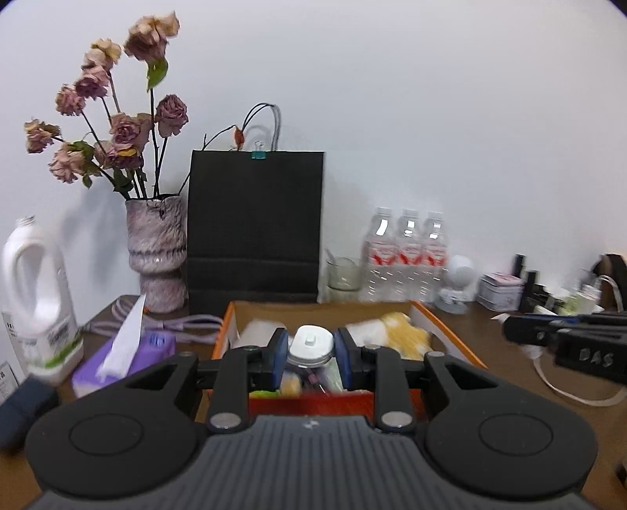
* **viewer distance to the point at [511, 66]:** 530 millimetres
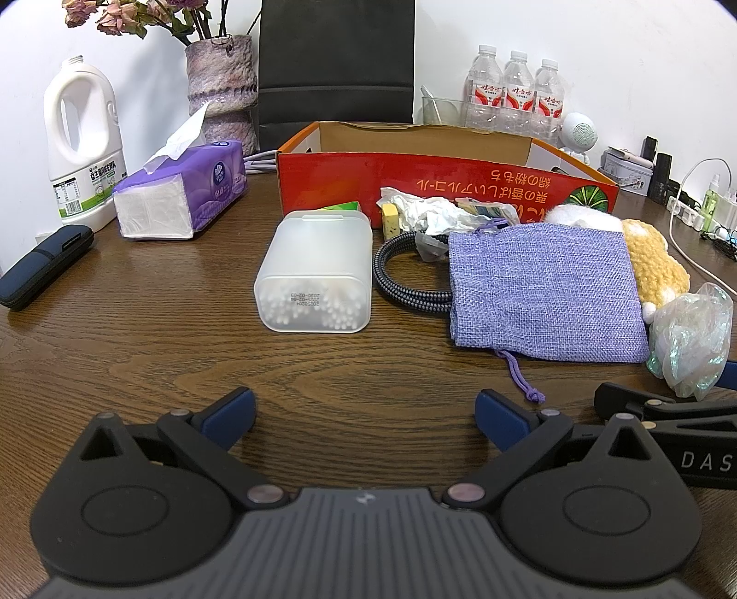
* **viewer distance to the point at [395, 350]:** 186 millimetres
